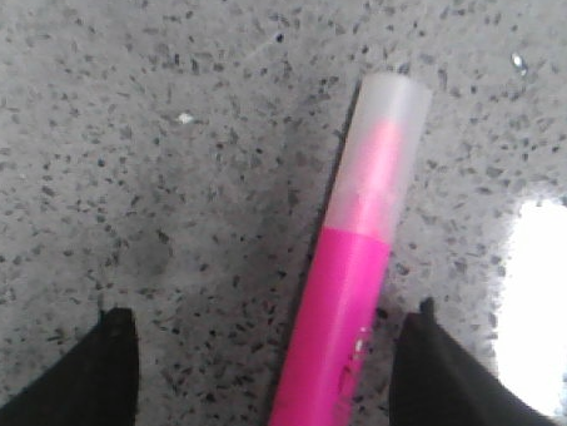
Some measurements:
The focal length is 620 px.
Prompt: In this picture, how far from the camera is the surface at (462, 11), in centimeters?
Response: about 14.4 cm

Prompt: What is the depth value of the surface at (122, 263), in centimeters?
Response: about 15.0 cm

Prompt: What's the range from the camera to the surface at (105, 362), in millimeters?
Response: about 91 mm

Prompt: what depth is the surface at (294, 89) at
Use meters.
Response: about 0.148 m

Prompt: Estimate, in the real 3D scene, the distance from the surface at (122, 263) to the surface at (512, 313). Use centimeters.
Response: about 9.0 cm

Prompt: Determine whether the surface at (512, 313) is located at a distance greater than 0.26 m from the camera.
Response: no

